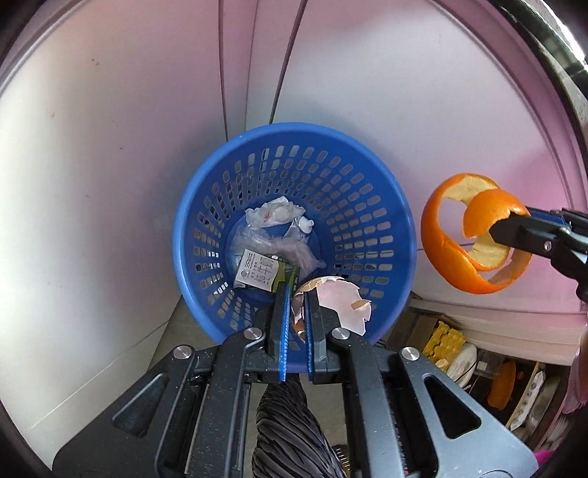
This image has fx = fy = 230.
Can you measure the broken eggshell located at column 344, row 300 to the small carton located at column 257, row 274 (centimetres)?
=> 28.1cm.
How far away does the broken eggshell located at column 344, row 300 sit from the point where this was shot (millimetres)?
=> 117mm.
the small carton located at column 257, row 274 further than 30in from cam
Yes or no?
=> No.
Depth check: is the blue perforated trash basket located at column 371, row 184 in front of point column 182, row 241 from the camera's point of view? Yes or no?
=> No.
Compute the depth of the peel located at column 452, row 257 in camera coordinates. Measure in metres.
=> 0.089m.
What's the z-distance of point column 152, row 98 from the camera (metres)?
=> 0.119m.
